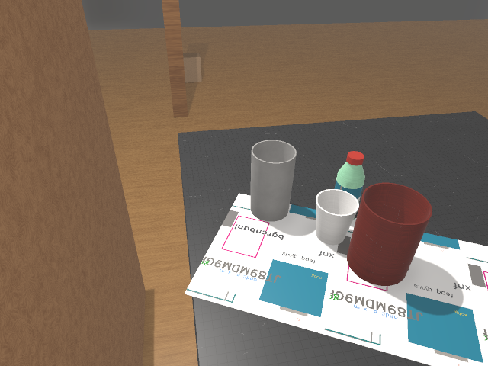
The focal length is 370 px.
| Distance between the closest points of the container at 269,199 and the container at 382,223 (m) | 0.14 meters |
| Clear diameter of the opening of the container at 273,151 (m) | 0.08 meters |
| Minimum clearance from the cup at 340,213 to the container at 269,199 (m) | 0.06 meters |
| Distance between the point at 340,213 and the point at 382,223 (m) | 0.16 meters |
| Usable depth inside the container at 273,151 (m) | 0.14 meters |
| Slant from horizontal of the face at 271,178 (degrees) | 89 deg |
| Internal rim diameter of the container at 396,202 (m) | 0.10 meters |
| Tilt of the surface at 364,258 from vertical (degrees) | 0 deg |
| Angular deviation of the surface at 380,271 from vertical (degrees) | 0 deg |
